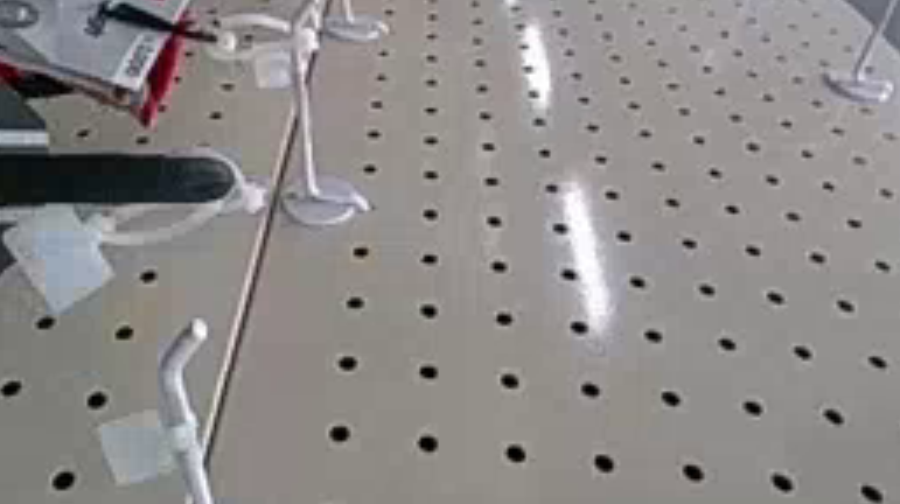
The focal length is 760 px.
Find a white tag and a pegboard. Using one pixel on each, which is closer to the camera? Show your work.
White tag: pixel (134, 442), depth ≈ 16.0 cm
Pegboard: pixel (642, 369), depth ≈ 27.8 cm
Depths: 16.0 < 27.8
Closer to the camera: white tag
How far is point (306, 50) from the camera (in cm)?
28.7
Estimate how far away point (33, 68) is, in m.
0.27
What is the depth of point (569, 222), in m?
0.34
